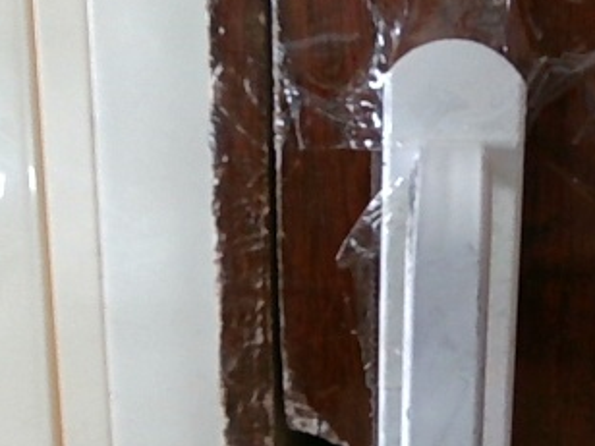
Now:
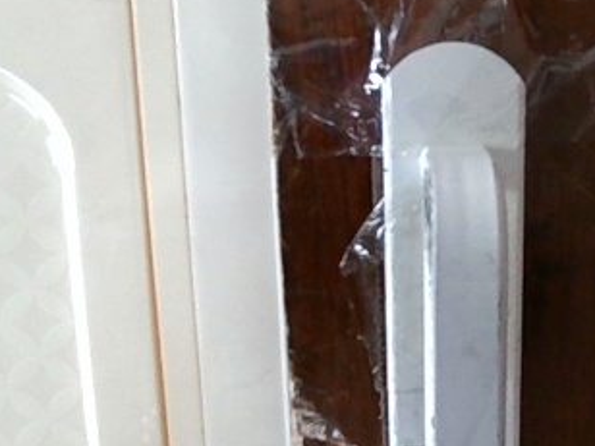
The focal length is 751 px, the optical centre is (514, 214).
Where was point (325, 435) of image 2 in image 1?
moved
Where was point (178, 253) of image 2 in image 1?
[87, 327]
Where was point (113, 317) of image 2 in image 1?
out of view
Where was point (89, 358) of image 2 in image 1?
out of view
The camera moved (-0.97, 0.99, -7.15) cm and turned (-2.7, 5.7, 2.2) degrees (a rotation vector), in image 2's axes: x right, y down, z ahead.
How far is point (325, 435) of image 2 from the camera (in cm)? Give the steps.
In image 1: it moved, so can't triangulate
Estimated depth: about 17.7 cm
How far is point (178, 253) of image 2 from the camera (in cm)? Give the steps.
In image 1: (87, 327)
Lens distortion: small
Without the rotation = (87, 327) rotated by (2.7, -5.7, -2.2) degrees = (-10, 316)
Shift in x = -10 - 178 = -188 px
Pixels from centre = -10 - 514 = -524 px
Depth = (focal length * move right - pixels from centre * move ahead) / shift = (751 * (-0.97) - (-524) * (-7.15)) / (-188) = (-728.47 - 3746.6) / (-188) = -4475.07 / (-188) = 23.8 cm
